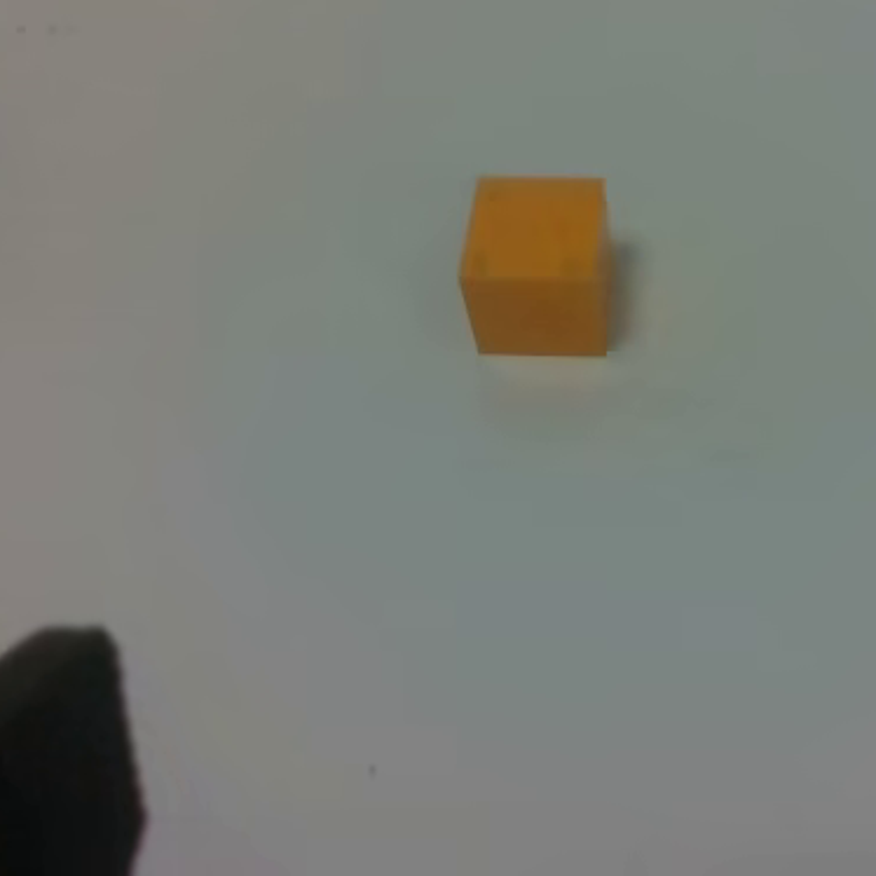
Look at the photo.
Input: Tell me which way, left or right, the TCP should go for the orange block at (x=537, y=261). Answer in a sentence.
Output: Relative to the gripper, the orange block at (x=537, y=261) is on the left.
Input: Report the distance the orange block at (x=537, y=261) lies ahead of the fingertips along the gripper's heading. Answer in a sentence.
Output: The fingertips would come level with the orange block at (x=537, y=261) after a forward move of 28.8 centimetres.
